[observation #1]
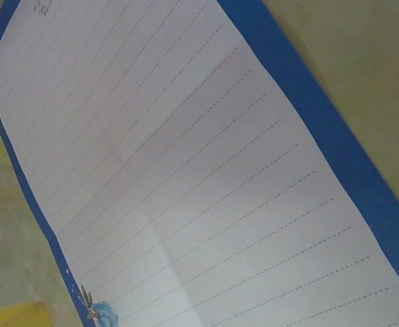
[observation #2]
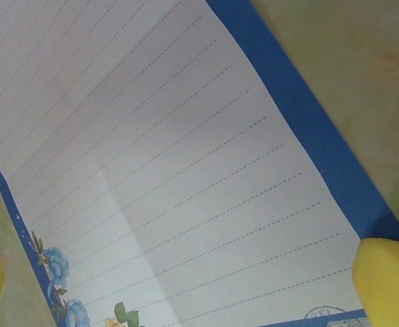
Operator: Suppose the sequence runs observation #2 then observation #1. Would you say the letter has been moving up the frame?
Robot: No.
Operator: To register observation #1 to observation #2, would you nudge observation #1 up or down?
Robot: Up.
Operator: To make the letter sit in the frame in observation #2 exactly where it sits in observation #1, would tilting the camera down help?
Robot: No.
